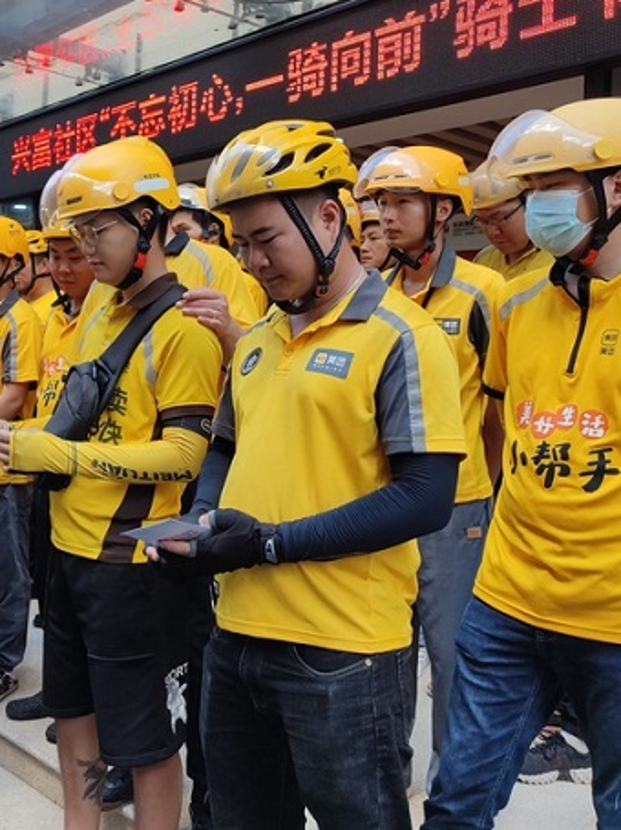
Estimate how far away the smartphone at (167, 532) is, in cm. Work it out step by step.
Edges: (128, 538), (207, 526)
Real span across the line of sight ≈ 13.0 cm
Span in pixels = √((207 - 128)² + (538 - 526)²) = 80 px
Focal length ≈ 900 px
Depth = focal length × real span / span in pixels = 900 × 13.0 / 80 = 146.2 cm
